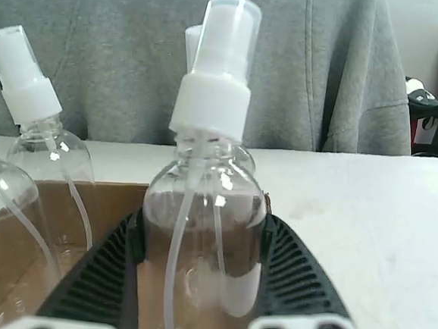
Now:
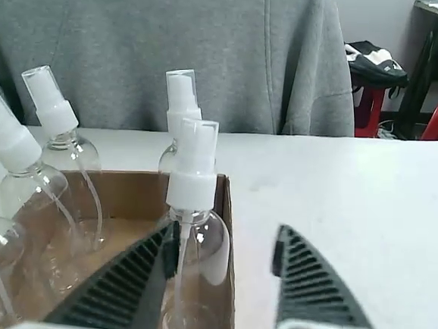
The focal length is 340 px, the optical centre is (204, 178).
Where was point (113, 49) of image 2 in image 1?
[127, 51]
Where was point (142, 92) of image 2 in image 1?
[160, 102]
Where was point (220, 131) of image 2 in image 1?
[249, 146]
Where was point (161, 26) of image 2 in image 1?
[184, 23]
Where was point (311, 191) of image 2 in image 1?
[370, 220]
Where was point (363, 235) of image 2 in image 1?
out of view
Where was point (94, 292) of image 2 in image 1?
on the gripper
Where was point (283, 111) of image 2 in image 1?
[324, 125]
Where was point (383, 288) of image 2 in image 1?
out of view
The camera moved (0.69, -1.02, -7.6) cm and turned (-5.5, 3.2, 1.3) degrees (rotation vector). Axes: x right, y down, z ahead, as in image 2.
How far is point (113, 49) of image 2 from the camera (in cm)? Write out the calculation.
Match in image 1: (127, 51)
Lens distortion: small
Corrected for the turn = (127, 51) rotated by (5.5, -3.2, -1.3) degrees = (100, 12)
Shift in y = 12 - 49 = -37 px
Pixels from centre = 12 - 178 = -166 px
Depth = (focal length * move down - pixels from centre * move ahead) / shift = (340 * (-1.02) - (-166) * (-7.6)) / (-37) = (-346.8 - 1261.6) / (-37) = -1608.4 / (-37) = 43.5 cm
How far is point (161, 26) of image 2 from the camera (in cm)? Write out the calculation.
Match in image 1: (184, 23)
Lens distortion: small
Corrected for the turn = (184, 23) rotated by (5.5, -3.2, -1.3) degrees = (159, -19)
Shift in y = -19 - 26 = -45 px
Pixels from centre = -19 - 178 = -197 px
Depth = (focal length * move down - pixels from centre * move ahead) / shift = (340 * (-1.02) - (-197) * (-7.6)) / (-45) = (-346.8 - 1497.2) / (-45) = -1844 / (-45) = 41.0 cm
